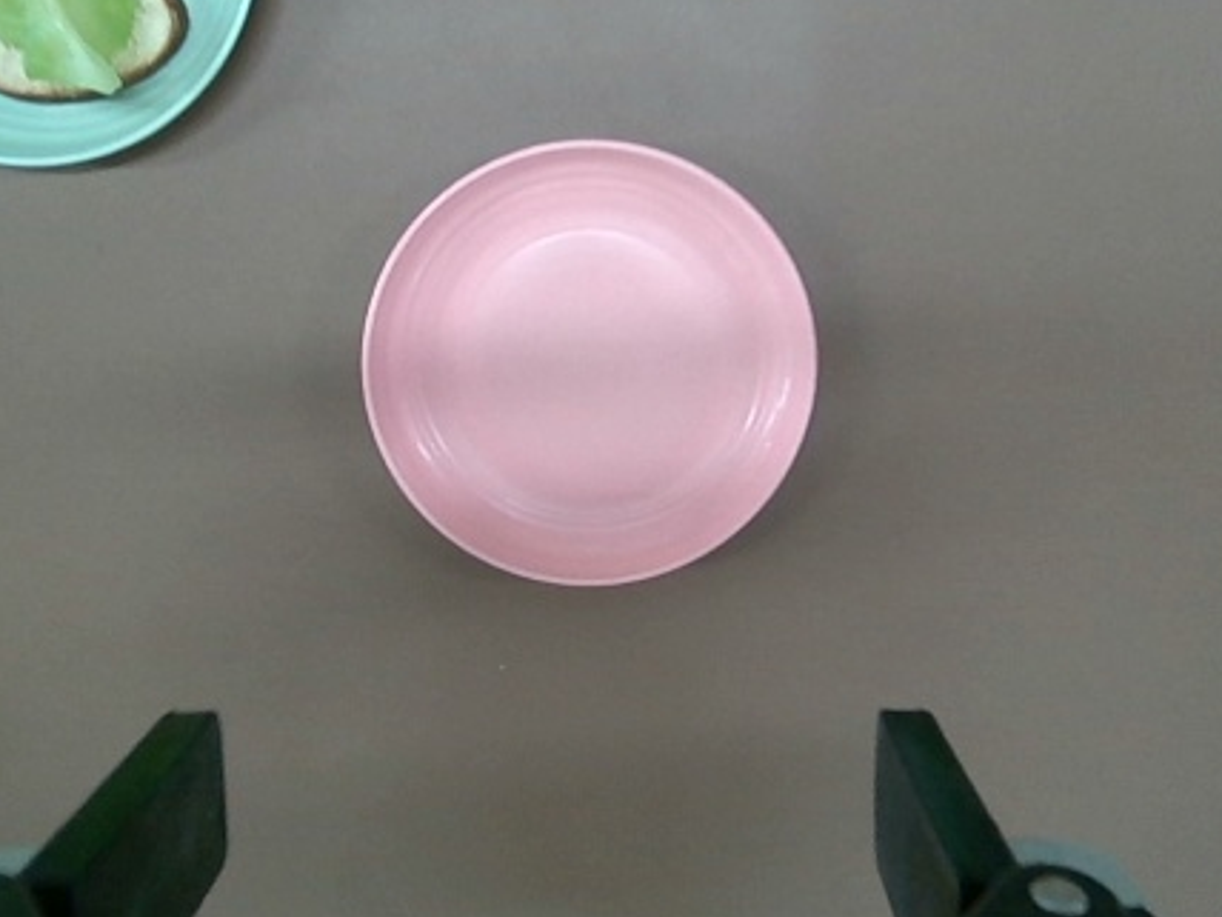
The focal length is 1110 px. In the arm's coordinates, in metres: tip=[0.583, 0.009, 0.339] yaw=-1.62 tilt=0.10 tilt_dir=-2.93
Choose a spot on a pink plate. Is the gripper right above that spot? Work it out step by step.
Pink plate: at (592, 349)
Spot straight below the gripper: (581, 319)
Gap right in the picture ~ 0.005 m
Gap up in the picture ~ -0.014 m
Picture right, in the arm's axes = (cos(yaw), sin(yaw)) = (cos(-1.62), sin(-1.62)) = (-0.049, -0.999)
Picture up, in the arm's axes = (-sin(yaw), cos(yaw)) = (0.999, -0.049)
Move = gap right * picture right + gap up * picture up = 0.005 * (-0.049, -0.999) + (-0.014) * (0.999, -0.049) = (-0.014, -0.004) m
Target = tip + move = (0.583, 0.009) + (-0.014, -0.004) = (0.569, 0.005) m
Length of the move = sqrt((-0.014)**2 + (-0.004)**2) = 0.015 m
Lined up (within 0.02 m)? 0.015 < 0.02, so yes
